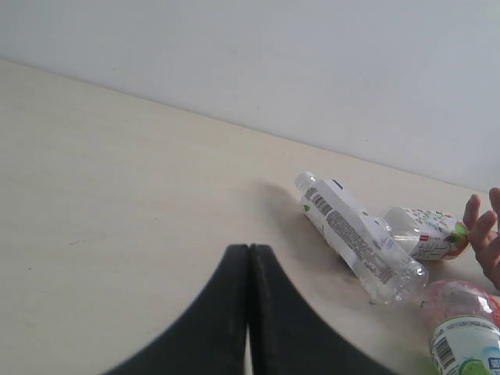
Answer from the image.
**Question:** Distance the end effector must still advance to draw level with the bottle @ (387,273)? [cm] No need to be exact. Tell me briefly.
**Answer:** That'd be 24 cm.

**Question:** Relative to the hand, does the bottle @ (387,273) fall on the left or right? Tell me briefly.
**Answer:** Right, as far as I can tell.

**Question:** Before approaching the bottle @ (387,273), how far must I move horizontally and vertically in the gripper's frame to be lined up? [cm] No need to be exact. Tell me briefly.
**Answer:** Shift 15 cm to the right and 17 cm down.

